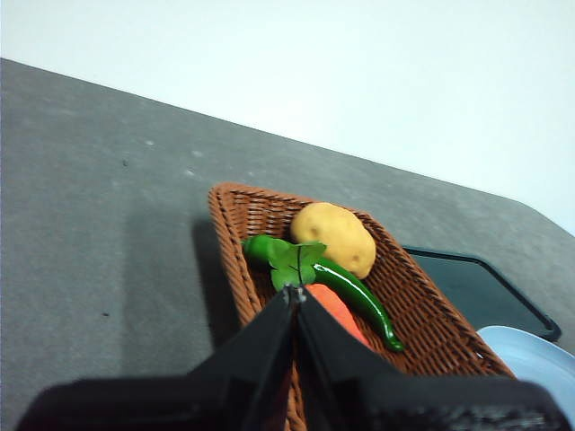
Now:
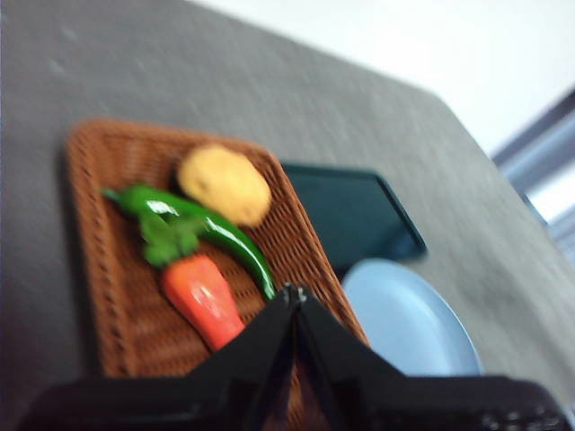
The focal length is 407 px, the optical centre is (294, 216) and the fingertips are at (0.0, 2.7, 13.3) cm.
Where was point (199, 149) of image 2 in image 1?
[307, 205]
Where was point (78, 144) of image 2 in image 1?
[215, 193]
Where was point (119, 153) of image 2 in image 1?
[242, 209]
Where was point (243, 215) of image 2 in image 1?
[353, 261]
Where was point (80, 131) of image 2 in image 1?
[216, 187]
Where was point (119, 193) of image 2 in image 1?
[244, 238]
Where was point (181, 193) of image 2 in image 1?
[295, 242]
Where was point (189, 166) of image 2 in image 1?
[300, 216]
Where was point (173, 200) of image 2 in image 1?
[289, 243]
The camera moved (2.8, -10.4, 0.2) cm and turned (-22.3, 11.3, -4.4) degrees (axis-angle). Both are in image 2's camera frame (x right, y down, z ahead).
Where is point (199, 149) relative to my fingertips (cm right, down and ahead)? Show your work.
In image 1: (307, 205)
Lens distortion: small
With the camera's turn undone = (307, 205) rotated by (22.3, -11.3, 4.4) degrees = (230, 32)
Shift in y = 32 - 149 = -117 px
Pixels from centre = 32 - 216 = -184 px
Depth = (focal length * move down - pixels from centre * move ahead) / shift = (407 * (-10.4) - (-184) * 0.2) / (-117) = (-4232.8 - (-36.8)) / (-117) = -4196 / (-117) = 35.9 cm
Right of the camera = (x - centre x) * depth / focal length = (199 - 294) * 35.9 / 407 = -8.4 cm
Down from the camera = (y - centre y) * depth / focal length = (149 - 216) * 35.9 / 407 = -5.9 cm
Offset = (right, down, depth) - fingertips = (-8.4, -5.9, 35.9) - (0.0, 2.7, 13.3) = (-8.4, -8.6, 22.6) cm
Would the fingertips close on that exact spot? no
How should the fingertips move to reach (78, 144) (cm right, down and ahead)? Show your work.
In image 1: (215, 193)
Lens distortion: small
With the camera's turn undone = (215, 193) rotated by (22.3, -11.3, 4.4) degrees = (121, 3)
Shift in y = 3 - 144 = -141 px
Pixels from centre = 3 - 216 = -213 px
Depth = (focal length * move down - pixels from centre * move ahead) / shift = (407 * (-10.4) - (-213) * 0.2) / (-141) = (-4232.8 - (-42.6)) / (-141) = -4190.2 / (-141) = 29.7 cm
Right of the camera: about -15.6 cm
Down from the camera: about -5.2 cm
Offset = (right, down, depth) - fingertips = (-15.6, -5.2, 29.7) - (0.0, 2.7, 13.3) = (-15.6, -7.9, 16.4) cm
Would the fingertips close on that exact spot? no
